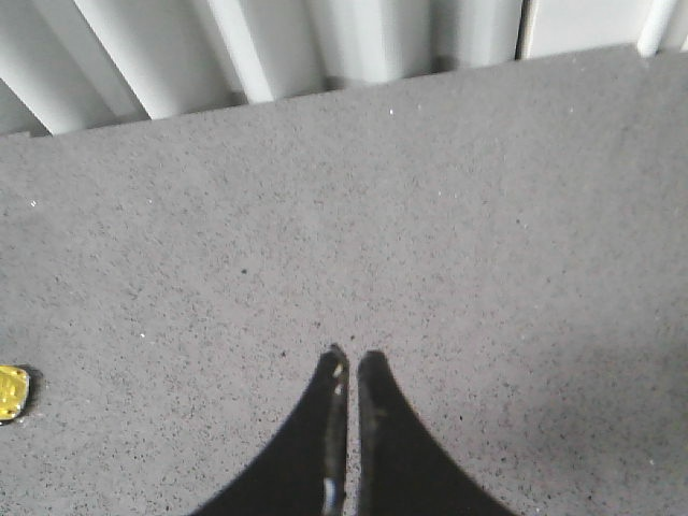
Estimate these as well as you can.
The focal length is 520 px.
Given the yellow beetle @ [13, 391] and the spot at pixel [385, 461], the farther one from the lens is the yellow beetle @ [13, 391].
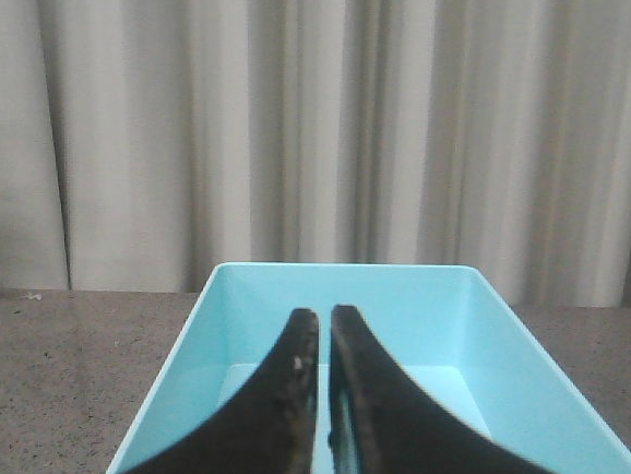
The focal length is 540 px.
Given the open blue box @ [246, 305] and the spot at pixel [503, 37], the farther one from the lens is the spot at pixel [503, 37].
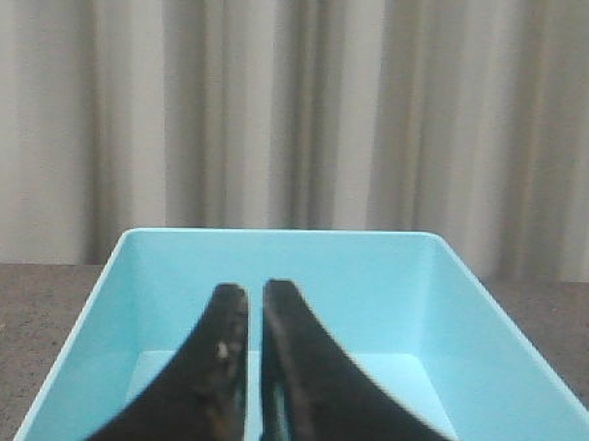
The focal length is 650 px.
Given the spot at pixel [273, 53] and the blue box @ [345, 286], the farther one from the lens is the spot at pixel [273, 53].
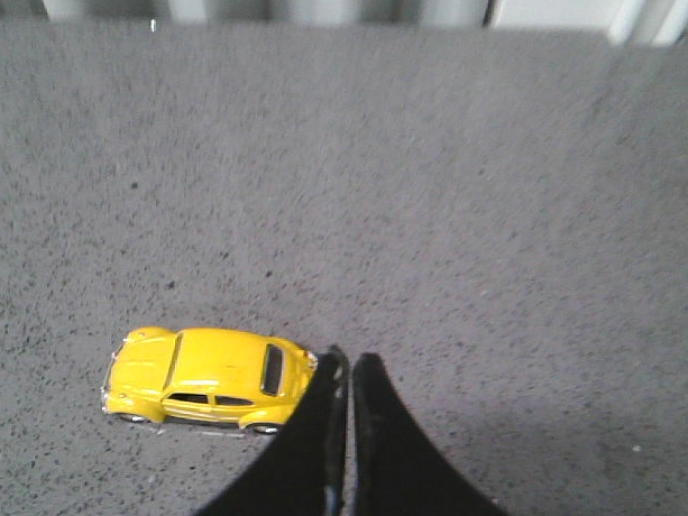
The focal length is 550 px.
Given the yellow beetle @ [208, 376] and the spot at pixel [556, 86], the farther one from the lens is the spot at pixel [556, 86].
